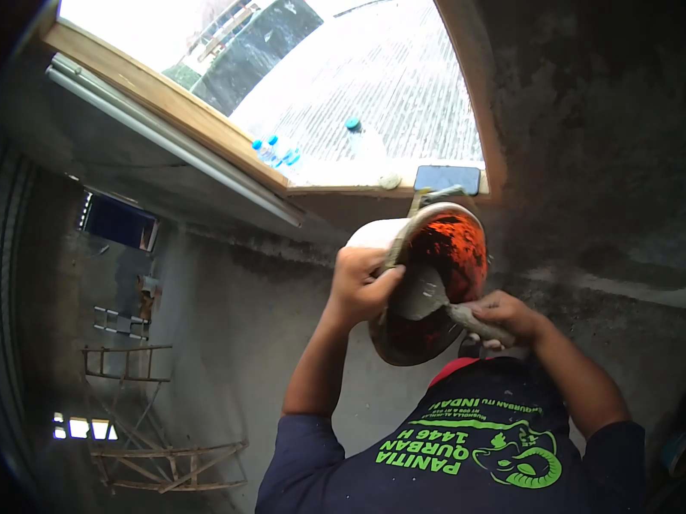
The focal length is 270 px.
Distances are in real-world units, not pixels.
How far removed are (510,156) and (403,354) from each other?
39.3cm

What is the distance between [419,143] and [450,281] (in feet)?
4.906

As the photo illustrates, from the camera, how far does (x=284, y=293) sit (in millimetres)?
2008

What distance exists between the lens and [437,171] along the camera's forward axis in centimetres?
63.0

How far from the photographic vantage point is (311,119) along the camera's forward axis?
8.163 ft

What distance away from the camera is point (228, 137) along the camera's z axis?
685 mm

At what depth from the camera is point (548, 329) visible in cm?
31.2

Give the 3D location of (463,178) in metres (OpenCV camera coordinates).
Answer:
(0.312, -0.208, 0.622)

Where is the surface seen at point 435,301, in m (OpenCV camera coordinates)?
(0.141, 0.067, 0.383)

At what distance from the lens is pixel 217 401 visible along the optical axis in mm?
2119

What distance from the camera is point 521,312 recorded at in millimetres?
338

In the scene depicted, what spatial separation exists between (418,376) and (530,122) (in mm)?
1460

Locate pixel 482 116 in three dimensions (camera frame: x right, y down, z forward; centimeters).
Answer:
(19.9, -20.8, 30.6)

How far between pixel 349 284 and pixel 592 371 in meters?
0.415

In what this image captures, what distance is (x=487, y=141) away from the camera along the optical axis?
1.163 feet

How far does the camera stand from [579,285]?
0.942 metres
